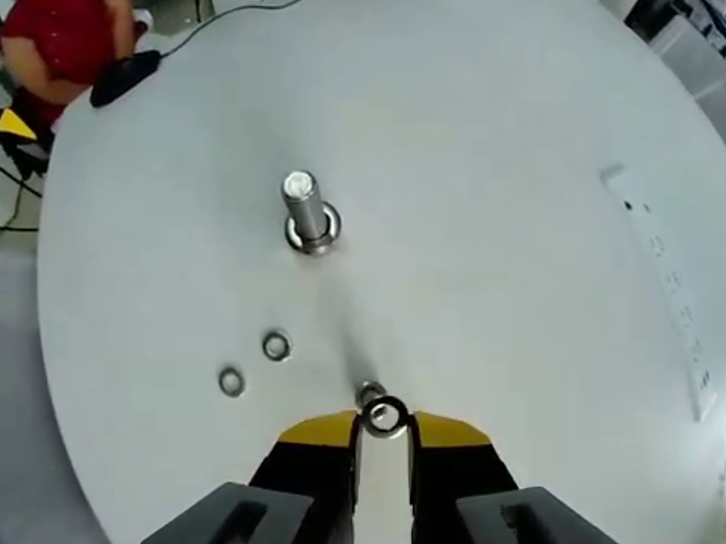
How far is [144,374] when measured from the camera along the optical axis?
7.43 inches

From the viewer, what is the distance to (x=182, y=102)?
262 mm

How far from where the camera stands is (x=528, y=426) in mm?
183

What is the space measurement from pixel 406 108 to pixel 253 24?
0.254 metres

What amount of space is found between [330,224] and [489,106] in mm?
199

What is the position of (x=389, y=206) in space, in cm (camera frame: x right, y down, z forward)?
(1.9, -4.7, 22.6)

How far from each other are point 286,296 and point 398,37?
1.013 feet

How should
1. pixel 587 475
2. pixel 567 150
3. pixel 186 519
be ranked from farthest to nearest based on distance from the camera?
pixel 567 150 → pixel 587 475 → pixel 186 519

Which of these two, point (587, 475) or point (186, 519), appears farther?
point (587, 475)

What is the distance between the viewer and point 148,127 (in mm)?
254

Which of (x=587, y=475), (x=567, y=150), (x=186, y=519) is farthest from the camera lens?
(x=567, y=150)

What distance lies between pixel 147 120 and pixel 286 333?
277mm

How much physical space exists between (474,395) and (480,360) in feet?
0.077

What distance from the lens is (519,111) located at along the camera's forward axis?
0.261 m

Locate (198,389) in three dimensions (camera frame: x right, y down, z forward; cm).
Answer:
(-11.2, 7.9, 18.8)

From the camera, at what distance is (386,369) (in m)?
0.195

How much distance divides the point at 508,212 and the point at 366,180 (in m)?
0.112

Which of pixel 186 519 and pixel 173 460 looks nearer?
pixel 186 519

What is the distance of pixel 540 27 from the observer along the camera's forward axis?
1.074ft

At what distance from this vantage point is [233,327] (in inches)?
7.90

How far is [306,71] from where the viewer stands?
270mm

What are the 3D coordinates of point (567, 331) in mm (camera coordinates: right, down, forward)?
(153, 44, 202)
